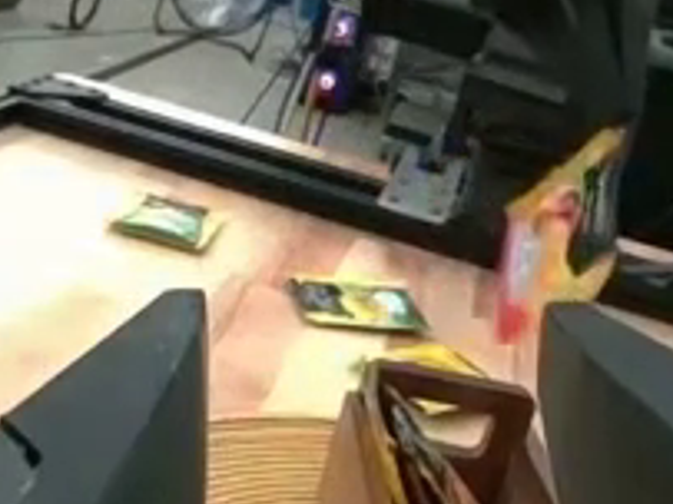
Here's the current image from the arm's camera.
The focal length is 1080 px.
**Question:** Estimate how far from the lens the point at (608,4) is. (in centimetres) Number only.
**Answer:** 33.7

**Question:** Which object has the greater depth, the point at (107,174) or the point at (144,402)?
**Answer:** point at (107,174)

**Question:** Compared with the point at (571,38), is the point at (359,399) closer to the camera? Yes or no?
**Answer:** no

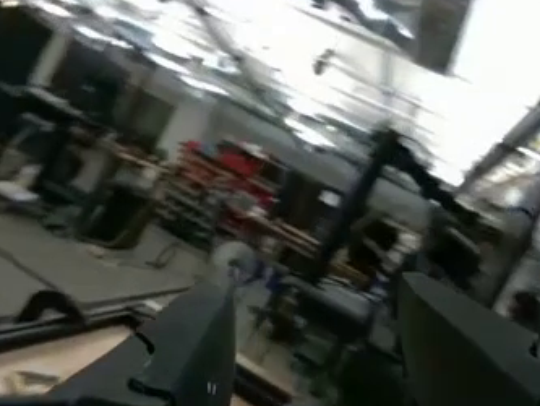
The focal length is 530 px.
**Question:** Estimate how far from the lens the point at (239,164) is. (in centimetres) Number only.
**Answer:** 439.4

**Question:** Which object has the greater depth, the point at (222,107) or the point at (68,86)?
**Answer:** point at (222,107)

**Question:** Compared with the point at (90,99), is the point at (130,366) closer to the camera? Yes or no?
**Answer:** yes

